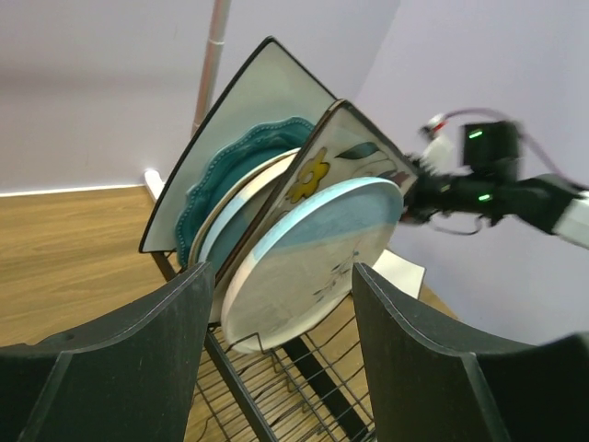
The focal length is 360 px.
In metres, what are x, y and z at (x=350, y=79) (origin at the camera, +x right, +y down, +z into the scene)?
(0.142, -0.388, 0.955)

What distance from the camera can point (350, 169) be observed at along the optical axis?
1.007 feet

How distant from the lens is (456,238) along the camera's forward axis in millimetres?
875

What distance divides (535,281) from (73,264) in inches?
35.34

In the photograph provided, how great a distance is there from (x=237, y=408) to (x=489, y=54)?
0.827 meters

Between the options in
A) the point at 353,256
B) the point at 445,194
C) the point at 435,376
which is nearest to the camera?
the point at 435,376

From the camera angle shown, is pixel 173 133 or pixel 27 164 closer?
pixel 27 164

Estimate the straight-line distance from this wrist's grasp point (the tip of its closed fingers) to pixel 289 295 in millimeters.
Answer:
186

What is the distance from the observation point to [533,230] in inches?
29.56

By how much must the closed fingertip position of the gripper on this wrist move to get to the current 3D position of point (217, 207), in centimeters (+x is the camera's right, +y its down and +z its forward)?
(-5.5, -3.3, 13.1)

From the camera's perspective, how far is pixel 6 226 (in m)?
0.591

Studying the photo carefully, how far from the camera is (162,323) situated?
0.093 m

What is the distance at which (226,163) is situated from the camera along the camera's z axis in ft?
1.000

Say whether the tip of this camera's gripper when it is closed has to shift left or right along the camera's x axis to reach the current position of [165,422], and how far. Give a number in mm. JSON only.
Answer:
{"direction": "left", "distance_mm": 29}

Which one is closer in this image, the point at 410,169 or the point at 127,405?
the point at 127,405

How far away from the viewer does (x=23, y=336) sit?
477mm

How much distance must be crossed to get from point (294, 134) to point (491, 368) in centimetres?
30.6

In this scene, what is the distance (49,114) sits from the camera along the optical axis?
0.601 meters

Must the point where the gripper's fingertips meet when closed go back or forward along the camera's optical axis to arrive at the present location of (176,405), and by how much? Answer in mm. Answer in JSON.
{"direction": "back", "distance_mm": 45}

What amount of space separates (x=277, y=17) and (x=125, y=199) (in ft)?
1.573

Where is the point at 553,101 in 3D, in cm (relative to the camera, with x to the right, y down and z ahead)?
(49.8, -24.0, 69.0)

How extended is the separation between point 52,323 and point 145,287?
0.138m

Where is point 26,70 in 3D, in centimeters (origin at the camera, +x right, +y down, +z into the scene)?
(-41.2, -23.6, 54.2)

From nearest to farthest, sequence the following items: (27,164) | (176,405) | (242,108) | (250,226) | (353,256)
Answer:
(176,405), (250,226), (242,108), (353,256), (27,164)

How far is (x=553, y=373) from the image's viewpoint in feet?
0.123

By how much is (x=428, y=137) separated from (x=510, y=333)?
21.39 inches

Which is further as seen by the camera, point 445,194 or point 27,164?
point 27,164
